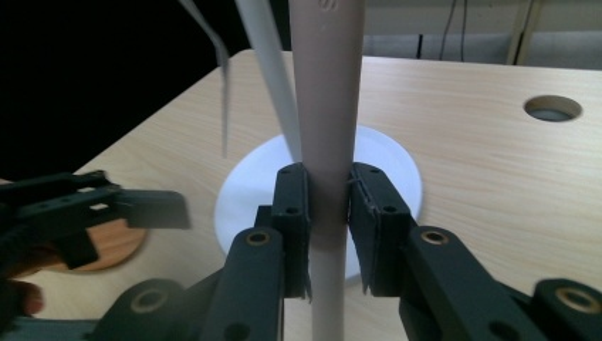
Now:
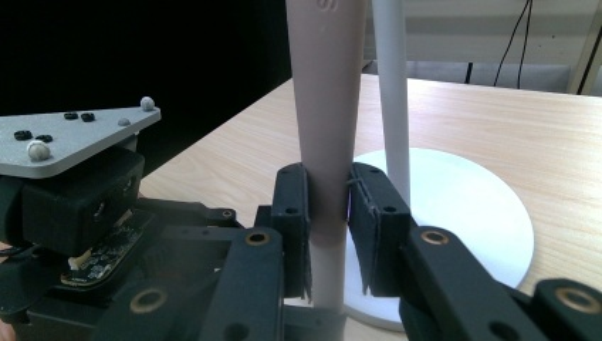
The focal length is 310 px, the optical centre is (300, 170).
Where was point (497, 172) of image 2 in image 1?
[404, 141]
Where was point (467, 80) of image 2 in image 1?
[419, 52]
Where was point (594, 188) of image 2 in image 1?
[481, 149]
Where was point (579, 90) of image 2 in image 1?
[516, 57]
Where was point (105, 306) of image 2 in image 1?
moved
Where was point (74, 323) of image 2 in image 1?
moved
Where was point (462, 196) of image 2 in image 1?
hidden
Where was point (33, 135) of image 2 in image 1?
out of view
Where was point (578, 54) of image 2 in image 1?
[512, 23]
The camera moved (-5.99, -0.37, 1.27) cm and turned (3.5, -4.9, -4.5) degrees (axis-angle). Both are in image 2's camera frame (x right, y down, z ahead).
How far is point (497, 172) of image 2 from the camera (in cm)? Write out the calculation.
In image 1: (404, 141)
Lens distortion: small
Corrected for the turn = (404, 141) rotated by (-3.5, 4.9, 4.5) degrees = (435, 169)
Parallax in x = 435 - 497 = -62 px
Pixels from centre = 435 - 300 = 135 px
Depth = (focal length · move right - pixels from centre · move ahead) / parallax = (310 · (-5.99) - 135 · 1.27) / (-62) = (-1856.9 - 171.45) / (-62) = -2028.35 / (-62) = 32.7 cm
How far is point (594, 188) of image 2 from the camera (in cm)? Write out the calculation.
In image 1: (481, 149)
Lens distortion: small
Corrected for the turn = (481, 149) rotated by (-3.5, 4.9, 4.5) degrees = (519, 183)
Parallax in x = 519 - 594 = -75 px
Pixels from centre = 519 - 300 = 219 px
Depth = (focal length · move right - pixels from centre · move ahead) / parallax = (310 · (-5.99) - 219 · 1.27) / (-75) = (-1856.9 - 278.13) / (-75) = -2135.03 / (-75) = 28.5 cm
